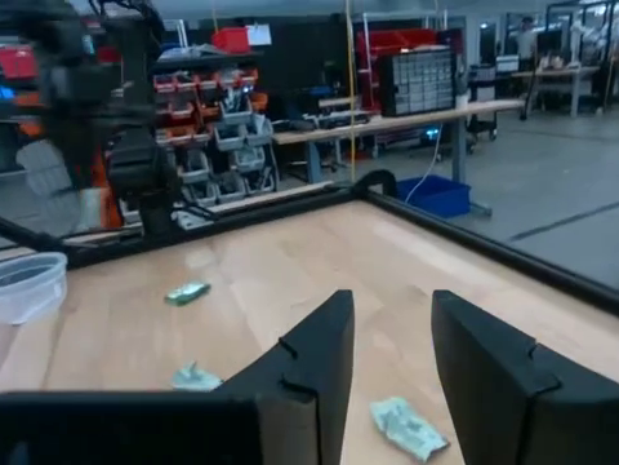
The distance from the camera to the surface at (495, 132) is 5.38 meters.
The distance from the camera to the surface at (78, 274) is 0.65 meters.
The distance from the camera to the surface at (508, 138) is 5.09 meters.
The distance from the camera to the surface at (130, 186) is 0.66 meters.
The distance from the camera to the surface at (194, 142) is 2.27 meters.
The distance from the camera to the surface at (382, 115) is 2.78 meters.
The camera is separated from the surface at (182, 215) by 0.76 meters.
